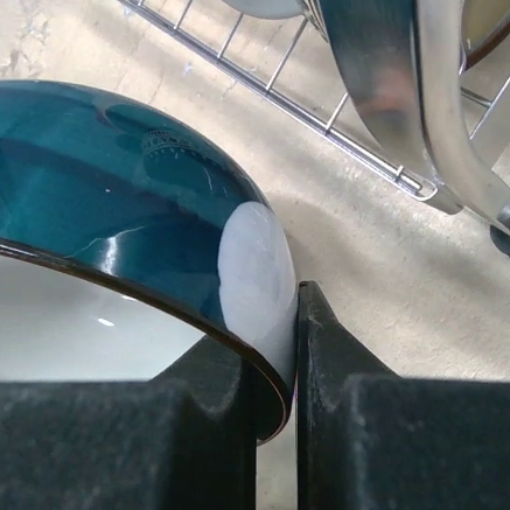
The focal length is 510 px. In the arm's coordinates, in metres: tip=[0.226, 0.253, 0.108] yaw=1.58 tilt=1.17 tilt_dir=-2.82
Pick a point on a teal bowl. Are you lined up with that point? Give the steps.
Teal bowl: at (32, 238)
Going straight down, the gripper lands at: (278, 289)
Error right in the picture ≈ 0.011 m (measured in the arm's xy plane; from this camera angle, the point appears left of the landing spot)
Error up in the picture ≈ 0.004 m
Picture right, in the arm's axes = (cos(yaw), sin(yaw)) = (cos(1.58), sin(1.58)) = (-0.009, 1.000)
Picture up, in the arm's axes = (-sin(yaw), cos(yaw)) = (-1.000, -0.009)
Move = error right * picture right + error up * picture up = 0.011 * (-0.009, 1.000) + 0.004 * (-1.000, -0.009) = (-0.004, 0.011) m
Goal = tip + move = (0.226, 0.253) + (-0.004, 0.011) = (0.222, 0.264) m
Length of the move = sqrt((-0.004)^2 + 0.011^2) = 0.012 m
Lined up (within 0.02 m)? 0.012 < 0.02, so yes
